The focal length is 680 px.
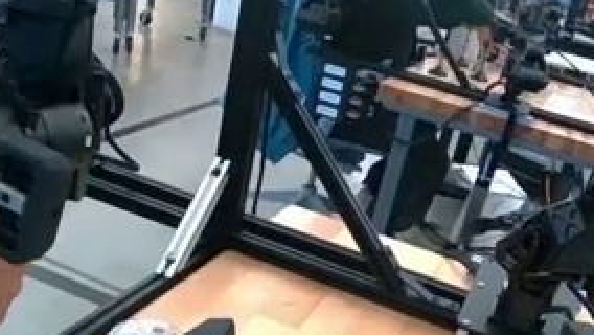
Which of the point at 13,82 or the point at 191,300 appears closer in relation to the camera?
the point at 13,82

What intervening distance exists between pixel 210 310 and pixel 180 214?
0.189 meters

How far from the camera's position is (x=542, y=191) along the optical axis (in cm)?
336.0

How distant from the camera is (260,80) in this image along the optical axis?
2.482 feet

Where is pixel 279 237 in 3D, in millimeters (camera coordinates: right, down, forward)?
(-21, 87, 833)

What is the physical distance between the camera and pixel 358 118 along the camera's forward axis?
216.8cm

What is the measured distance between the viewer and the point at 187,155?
3.445 meters

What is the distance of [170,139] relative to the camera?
3.630 metres

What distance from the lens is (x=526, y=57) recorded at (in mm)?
1821

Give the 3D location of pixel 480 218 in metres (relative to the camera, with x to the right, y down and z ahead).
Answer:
(0.809, 0.227, 2.946)

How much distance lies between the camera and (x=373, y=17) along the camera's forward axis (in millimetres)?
2081

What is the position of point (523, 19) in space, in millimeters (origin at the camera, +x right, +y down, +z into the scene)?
(671, -432, 2012)

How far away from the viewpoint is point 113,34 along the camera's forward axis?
16.436 feet

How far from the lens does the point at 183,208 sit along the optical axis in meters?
0.867

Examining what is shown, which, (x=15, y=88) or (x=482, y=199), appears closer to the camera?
(x=15, y=88)

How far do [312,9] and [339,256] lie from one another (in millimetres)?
1307

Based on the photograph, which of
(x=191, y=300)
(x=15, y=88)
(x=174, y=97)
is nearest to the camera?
(x=15, y=88)

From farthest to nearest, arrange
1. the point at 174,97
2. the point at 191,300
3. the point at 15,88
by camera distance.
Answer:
1. the point at 174,97
2. the point at 191,300
3. the point at 15,88

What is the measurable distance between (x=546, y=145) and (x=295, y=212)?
3.750ft

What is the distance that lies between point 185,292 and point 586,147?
1453 mm

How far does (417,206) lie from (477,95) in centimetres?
62.0

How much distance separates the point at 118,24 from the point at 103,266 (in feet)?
10.062

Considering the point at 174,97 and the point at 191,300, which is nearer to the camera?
the point at 191,300
